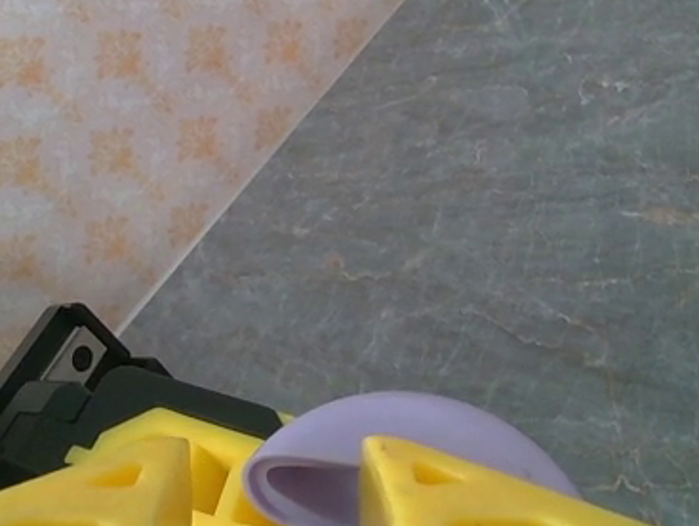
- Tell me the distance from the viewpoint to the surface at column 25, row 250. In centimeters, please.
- About 69.5 centimeters
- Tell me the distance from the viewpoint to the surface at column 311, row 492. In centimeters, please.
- About 10.7 centimeters
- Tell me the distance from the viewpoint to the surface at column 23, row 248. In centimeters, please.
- About 69.3 centimeters
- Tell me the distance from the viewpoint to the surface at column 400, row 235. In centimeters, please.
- About 57.2 centimeters
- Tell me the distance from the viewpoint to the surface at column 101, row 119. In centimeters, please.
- About 69.9 centimeters
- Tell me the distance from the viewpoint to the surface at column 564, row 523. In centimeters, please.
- About 7.4 centimeters
